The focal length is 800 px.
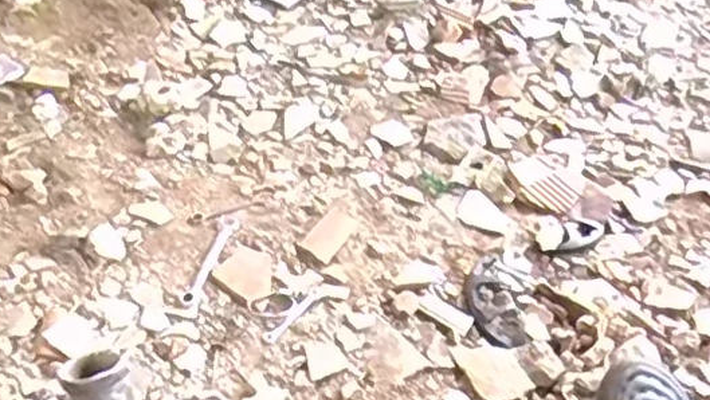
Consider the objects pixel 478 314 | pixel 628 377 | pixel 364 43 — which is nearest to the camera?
pixel 628 377

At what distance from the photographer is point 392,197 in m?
1.20

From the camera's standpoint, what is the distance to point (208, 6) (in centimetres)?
150.0

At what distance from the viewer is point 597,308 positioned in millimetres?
1063

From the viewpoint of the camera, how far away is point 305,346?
0.99 meters

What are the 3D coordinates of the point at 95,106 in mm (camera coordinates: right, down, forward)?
(-413, -149, 1279)

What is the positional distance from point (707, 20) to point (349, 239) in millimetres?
912

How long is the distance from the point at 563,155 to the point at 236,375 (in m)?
0.65

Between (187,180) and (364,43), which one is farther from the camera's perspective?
(364,43)

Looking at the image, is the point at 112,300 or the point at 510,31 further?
the point at 510,31

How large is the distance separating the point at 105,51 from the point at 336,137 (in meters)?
0.45

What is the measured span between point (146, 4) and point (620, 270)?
38.48 inches

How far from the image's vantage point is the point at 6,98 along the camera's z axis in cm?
127.8

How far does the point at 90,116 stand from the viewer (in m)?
1.26

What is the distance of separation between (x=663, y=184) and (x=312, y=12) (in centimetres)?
70.3

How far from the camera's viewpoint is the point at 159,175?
46.64 inches

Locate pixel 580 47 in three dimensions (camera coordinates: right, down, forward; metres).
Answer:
(0.415, -0.280, 1.476)

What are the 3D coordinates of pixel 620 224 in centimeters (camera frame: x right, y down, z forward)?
(39.5, 3.7, 119.4)

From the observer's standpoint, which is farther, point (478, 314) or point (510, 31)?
point (510, 31)

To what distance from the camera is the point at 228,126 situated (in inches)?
50.81

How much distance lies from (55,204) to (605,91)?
92.9 cm

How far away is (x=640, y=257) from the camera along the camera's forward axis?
3.783 feet

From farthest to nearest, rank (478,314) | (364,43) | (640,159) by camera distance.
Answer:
1. (364,43)
2. (640,159)
3. (478,314)
